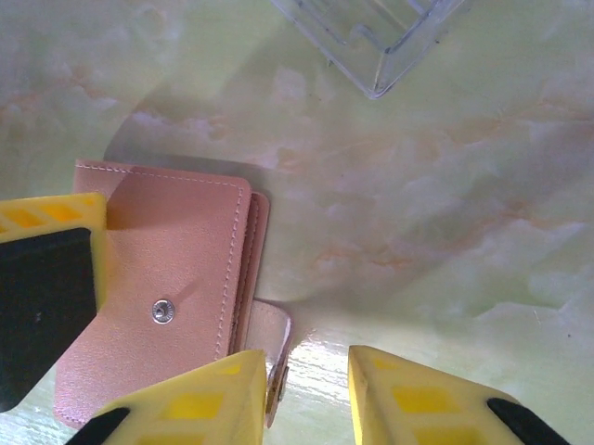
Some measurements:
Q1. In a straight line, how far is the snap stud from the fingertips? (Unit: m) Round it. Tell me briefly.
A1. From the end effector fingertips to the snap stud it is 0.07 m.

